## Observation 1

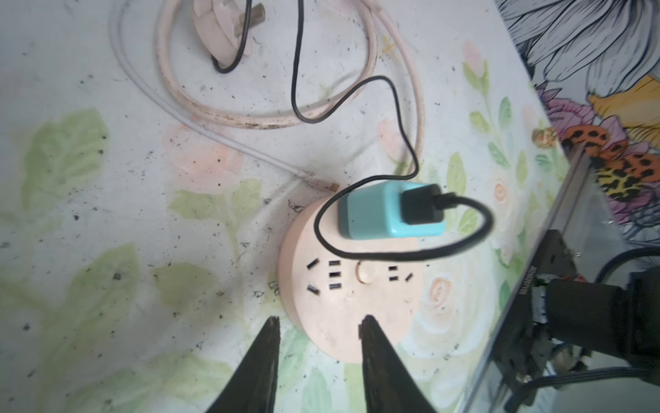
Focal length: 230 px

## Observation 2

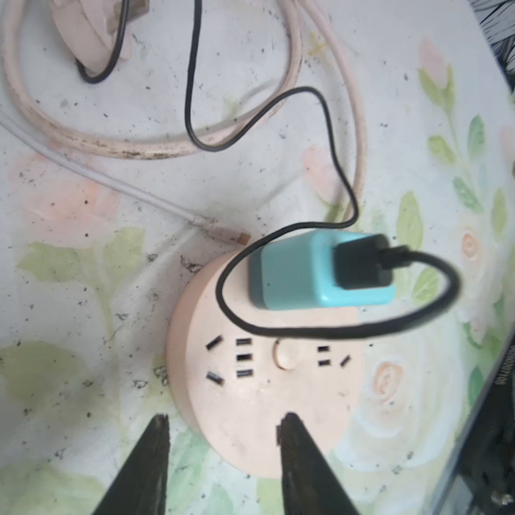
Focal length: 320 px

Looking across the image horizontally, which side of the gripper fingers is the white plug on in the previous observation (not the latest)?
Left
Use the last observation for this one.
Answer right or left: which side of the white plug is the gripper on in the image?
Right
